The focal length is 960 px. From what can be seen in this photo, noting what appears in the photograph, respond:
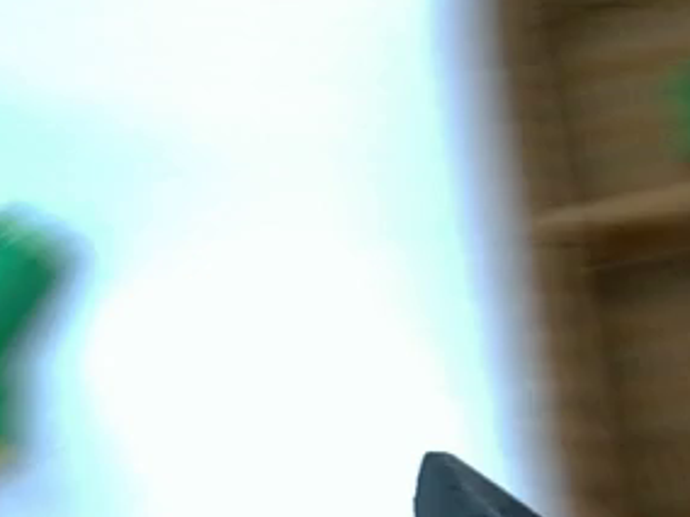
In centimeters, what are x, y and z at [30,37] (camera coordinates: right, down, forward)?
(-16.1, -11.2, 48.2)

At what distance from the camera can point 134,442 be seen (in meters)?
0.389

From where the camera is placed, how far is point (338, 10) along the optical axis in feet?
1.443

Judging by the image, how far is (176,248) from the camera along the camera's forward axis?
0.417 metres

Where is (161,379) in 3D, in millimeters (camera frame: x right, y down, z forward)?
(-78, 51, 396)

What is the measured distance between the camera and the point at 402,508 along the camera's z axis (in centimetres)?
35.4

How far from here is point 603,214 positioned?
0.318 metres

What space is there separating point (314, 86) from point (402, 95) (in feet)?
0.131

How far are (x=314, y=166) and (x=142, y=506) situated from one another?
0.161 m

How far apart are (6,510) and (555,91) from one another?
0.287 m

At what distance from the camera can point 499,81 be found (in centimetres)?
34.3

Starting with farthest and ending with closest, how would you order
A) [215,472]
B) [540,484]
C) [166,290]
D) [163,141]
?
[163,141] > [166,290] > [215,472] > [540,484]

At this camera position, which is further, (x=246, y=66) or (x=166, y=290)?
(x=246, y=66)

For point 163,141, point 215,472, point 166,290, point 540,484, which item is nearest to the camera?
point 540,484

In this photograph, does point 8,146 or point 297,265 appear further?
point 8,146

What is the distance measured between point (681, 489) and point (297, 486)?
13.7 cm

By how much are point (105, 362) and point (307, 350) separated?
9.1 centimetres

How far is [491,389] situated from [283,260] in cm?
10.2

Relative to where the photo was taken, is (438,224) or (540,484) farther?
(438,224)

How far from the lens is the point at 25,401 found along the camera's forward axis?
40.9cm

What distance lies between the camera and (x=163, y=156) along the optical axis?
1.432ft

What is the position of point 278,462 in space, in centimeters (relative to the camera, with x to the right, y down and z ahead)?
(-2.7, 8.1, 37.1)

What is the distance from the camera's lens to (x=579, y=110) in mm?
390
